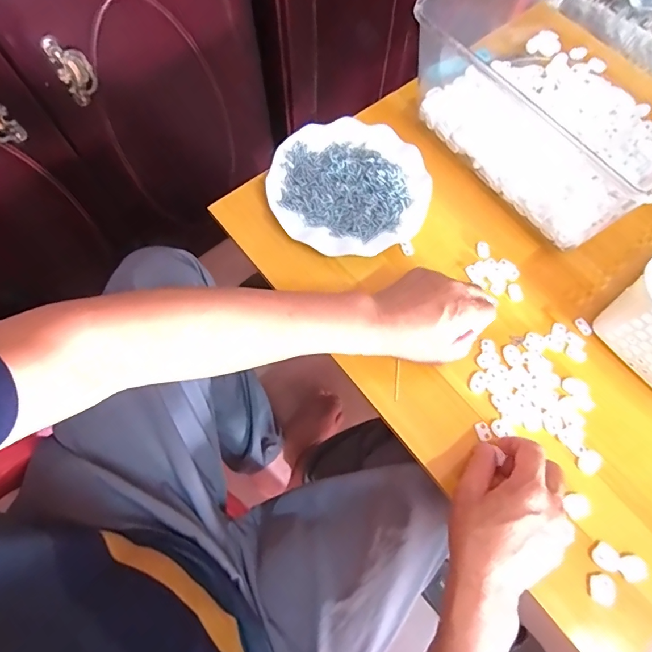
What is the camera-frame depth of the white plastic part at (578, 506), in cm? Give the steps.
Opposite edges: (563, 506), (591, 506)
True span across the line of sight ~ 2.5 cm
Span in pixels = 591 - 563 = 28 px
Focal length ~ 430 px
Distance = focal length * true span / span in pixels = 430 * 2.5 / 28 = 38.4 cm
